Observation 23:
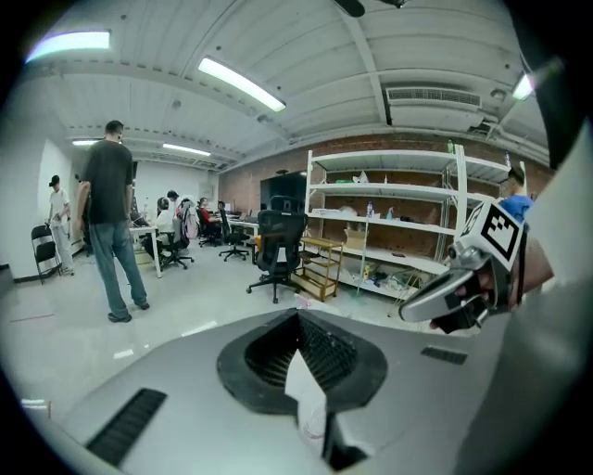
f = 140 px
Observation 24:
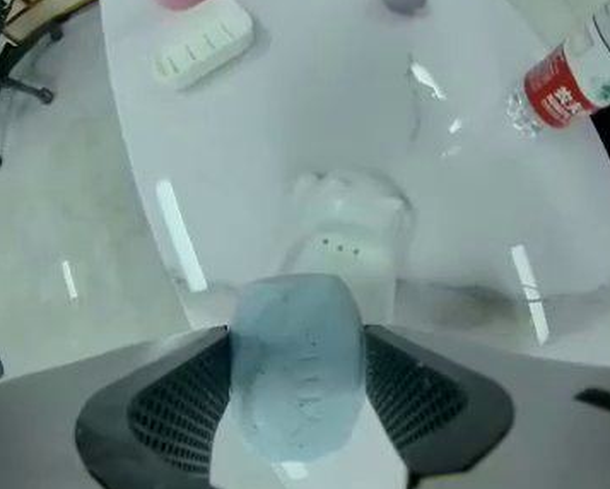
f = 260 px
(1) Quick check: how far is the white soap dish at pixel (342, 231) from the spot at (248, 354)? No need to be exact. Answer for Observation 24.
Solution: approx. 9 centimeters
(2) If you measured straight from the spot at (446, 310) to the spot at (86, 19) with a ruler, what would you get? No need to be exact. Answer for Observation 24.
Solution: approx. 148 centimeters
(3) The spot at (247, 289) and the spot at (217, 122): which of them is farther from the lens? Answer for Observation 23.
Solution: the spot at (217, 122)
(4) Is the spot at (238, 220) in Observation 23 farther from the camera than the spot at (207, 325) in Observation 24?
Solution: yes
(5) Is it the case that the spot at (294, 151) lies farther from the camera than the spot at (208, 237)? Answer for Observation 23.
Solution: no
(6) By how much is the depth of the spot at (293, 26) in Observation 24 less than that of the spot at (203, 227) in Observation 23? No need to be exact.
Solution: 319 centimeters
